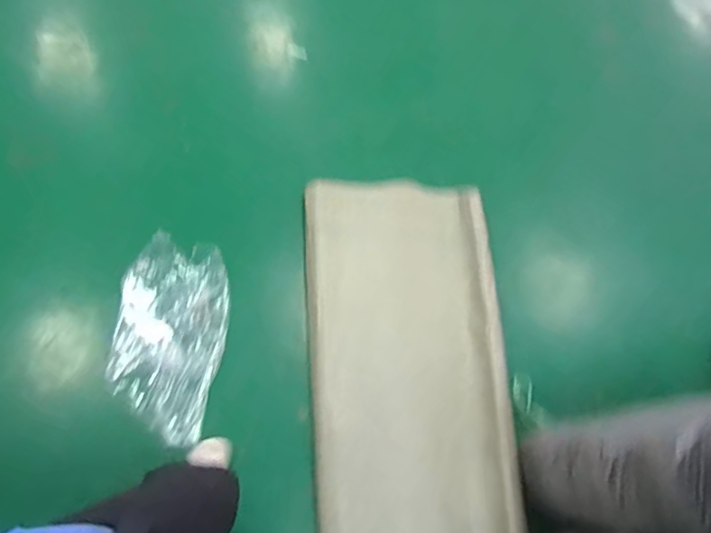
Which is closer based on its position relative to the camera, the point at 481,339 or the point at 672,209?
the point at 481,339

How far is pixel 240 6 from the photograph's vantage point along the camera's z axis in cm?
217.2

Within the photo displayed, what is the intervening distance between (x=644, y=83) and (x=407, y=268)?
1278mm

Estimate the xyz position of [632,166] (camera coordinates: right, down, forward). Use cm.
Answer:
(101.6, -37.2, 209.5)

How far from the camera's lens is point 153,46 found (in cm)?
206.4

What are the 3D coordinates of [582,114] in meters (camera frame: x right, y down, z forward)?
(0.862, -0.582, 2.153)

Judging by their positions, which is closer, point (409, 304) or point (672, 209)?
point (409, 304)

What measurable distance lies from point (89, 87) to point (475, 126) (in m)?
1.502

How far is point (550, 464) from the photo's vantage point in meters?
1.325

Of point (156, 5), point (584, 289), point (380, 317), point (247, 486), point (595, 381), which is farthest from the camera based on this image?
point (156, 5)

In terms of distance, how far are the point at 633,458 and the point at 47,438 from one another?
1.390m

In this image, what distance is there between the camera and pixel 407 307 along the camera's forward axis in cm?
154.2

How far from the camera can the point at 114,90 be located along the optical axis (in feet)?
6.496

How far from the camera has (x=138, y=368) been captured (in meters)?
1.481

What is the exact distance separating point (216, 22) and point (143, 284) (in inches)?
45.73

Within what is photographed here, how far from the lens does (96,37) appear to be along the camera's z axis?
2.076m

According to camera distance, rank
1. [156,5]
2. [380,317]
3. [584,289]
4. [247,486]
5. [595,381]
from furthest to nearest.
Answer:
[156,5], [584,289], [595,381], [380,317], [247,486]

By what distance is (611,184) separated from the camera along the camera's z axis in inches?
82.06

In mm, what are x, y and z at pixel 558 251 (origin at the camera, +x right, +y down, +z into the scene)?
(712, -56, 1996)

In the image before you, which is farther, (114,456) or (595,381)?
(595,381)

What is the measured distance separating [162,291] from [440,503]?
939 millimetres

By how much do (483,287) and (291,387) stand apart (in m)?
0.594

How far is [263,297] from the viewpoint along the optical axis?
1.619 meters
